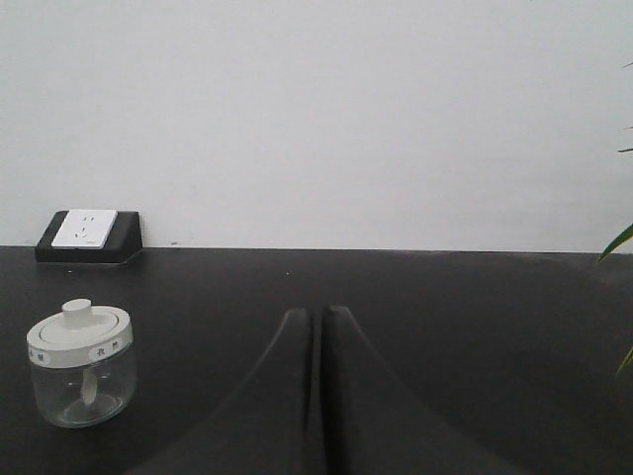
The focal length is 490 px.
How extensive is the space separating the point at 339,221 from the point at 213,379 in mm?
449

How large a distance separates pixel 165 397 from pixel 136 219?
0.494 meters

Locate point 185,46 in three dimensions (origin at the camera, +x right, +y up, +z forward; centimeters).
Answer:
(-21.1, 28.2, 79.6)

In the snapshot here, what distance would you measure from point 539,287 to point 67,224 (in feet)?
2.505

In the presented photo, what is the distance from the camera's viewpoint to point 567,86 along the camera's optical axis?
2.623 ft

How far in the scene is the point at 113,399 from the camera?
1.356 feet

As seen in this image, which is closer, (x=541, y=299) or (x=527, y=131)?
(x=541, y=299)

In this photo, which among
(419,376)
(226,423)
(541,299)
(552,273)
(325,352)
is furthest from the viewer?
(552,273)

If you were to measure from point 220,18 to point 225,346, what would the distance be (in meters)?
0.520

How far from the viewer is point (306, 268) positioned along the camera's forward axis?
2.555 ft

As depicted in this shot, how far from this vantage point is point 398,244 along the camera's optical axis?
88.2 centimetres

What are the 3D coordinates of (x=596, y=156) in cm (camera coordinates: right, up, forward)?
(47.0, 10.8, 83.3)

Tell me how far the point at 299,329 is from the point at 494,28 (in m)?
0.792

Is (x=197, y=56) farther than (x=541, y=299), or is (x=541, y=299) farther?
(x=197, y=56)

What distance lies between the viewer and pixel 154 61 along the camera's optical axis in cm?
80.6

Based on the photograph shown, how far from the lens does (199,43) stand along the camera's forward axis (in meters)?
0.794

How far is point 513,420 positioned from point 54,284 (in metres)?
0.627

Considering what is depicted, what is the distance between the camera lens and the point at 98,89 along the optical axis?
2.701 ft

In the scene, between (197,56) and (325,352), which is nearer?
(325,352)

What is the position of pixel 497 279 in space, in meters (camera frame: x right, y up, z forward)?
(0.271, -0.088, 0.739)

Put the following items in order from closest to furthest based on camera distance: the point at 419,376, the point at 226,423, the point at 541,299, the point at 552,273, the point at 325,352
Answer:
the point at 226,423 < the point at 325,352 < the point at 419,376 < the point at 541,299 < the point at 552,273

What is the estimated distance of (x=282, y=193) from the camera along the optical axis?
865 mm

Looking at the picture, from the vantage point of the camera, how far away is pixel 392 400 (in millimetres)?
79
